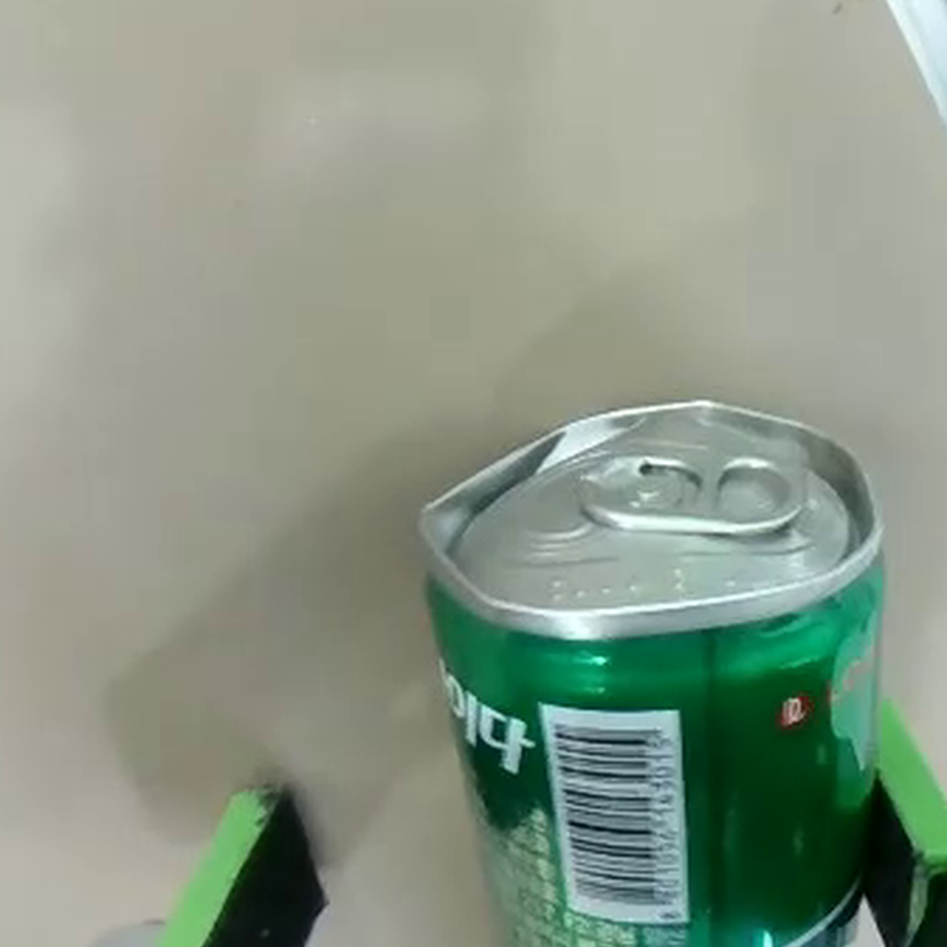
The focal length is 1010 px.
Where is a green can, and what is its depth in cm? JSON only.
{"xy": [655, 587], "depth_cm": 9.4}
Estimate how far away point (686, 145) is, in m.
0.13
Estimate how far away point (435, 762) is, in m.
0.16
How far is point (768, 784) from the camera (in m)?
0.10
